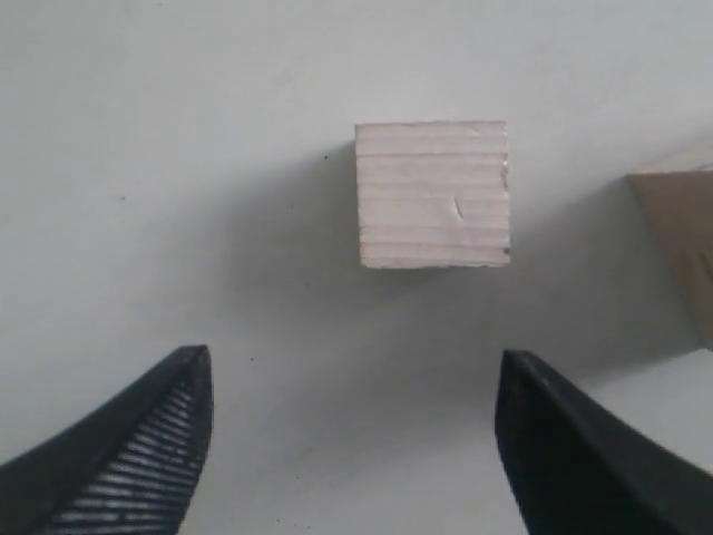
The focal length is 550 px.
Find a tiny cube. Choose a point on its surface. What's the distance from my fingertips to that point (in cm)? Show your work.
Where the fingertips would meet: at (361, 388), depth ≈ 12.0 cm
Tiny cube: at (431, 178), depth ≈ 18.1 cm
Forward = object depth - fingertip depth = 18.1 - 12.0 = 6.1 cm
Right of the fingertips ≈ 2.4 cm
Down from the fingertips ≈ -5.3 cm
Straight-line distance = √(forward² + right² + down²) = √(6.1² + 2.4² + (-5.3)²) = 8.4 cm
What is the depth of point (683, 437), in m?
0.231
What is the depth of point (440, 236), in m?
0.182
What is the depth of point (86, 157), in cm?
23.7
